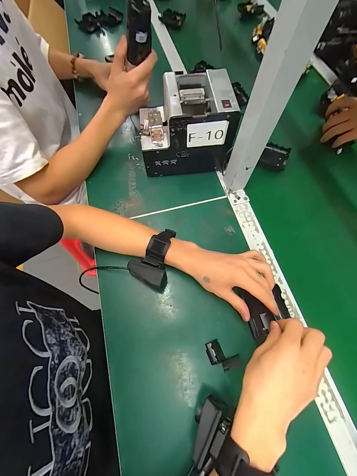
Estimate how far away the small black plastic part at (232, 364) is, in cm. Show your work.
Endpoints: (222, 367), (240, 359)
Real size: about 3.2 cm
Apparent size = sqrt((240 - 222)^2 + (367 - 359)^2) = 20 px
Focal length: about 210 px
Depth = focal length * real size / apparent size = 210 * 3.2 / 20 = 33.6 cm
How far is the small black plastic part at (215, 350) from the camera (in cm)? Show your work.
Endpoints: (209, 341), (219, 363)
Real size: about 4.0 cm
Apparent size = sqrt((219 - 209)^2 + (363 - 341)^2) = 24 px
Depth = focal length * real size / apparent size = 210 * 4.0 / 24 = 35.0 cm
